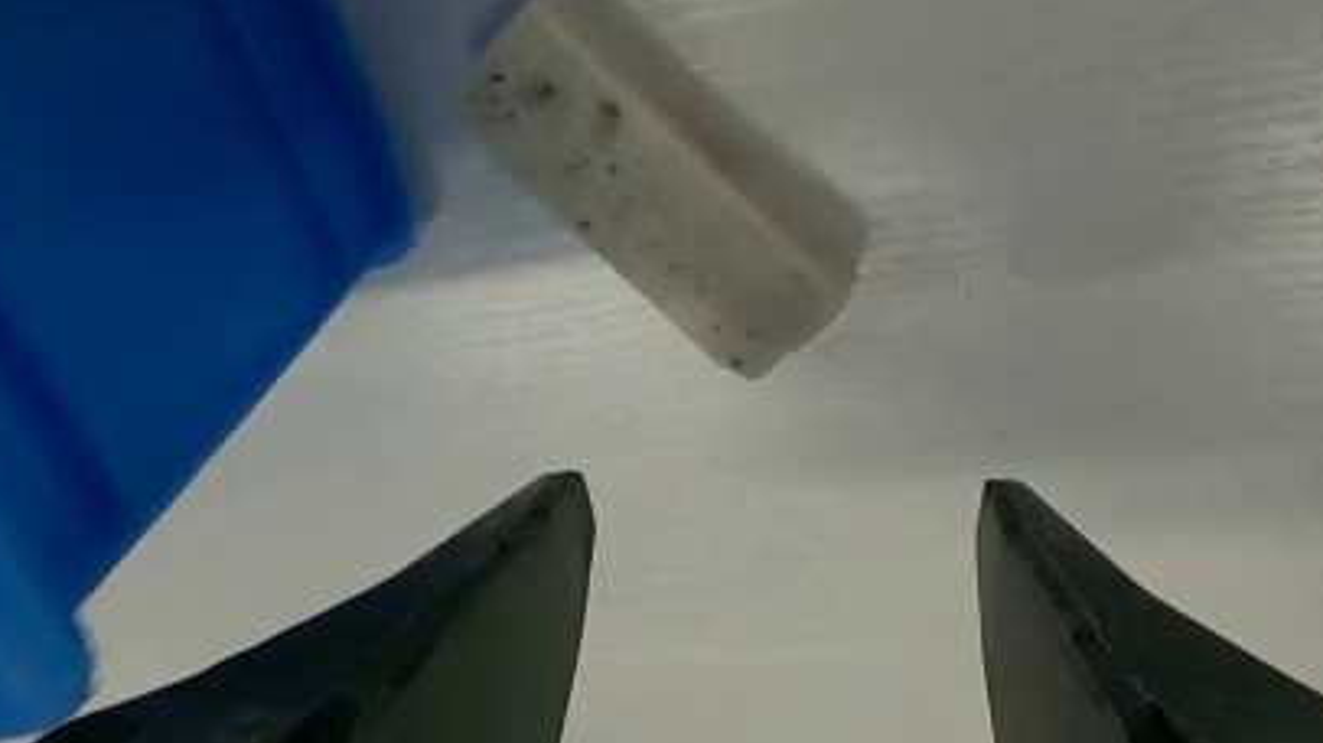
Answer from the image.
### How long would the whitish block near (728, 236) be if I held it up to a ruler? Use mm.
Roughly 53 millimetres.

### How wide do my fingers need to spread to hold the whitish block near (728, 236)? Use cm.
My estimate is 2.4 centimetres.

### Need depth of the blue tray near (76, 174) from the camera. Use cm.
The camera is 11.5 centimetres from the blue tray near (76, 174).

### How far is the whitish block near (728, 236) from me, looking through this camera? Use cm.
The camera is 16.1 centimetres from the whitish block near (728, 236).

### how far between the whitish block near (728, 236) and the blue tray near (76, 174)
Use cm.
About 7.2 centimetres apart.

